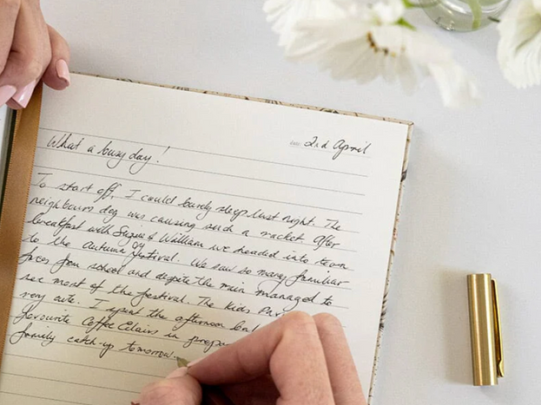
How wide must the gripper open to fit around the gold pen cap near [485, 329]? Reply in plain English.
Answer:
Roughly 1.2 cm.
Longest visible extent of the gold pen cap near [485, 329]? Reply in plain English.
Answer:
I'd guess 4.4 cm.
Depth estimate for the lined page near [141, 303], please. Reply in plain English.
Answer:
I'd estimate 39.5 cm.
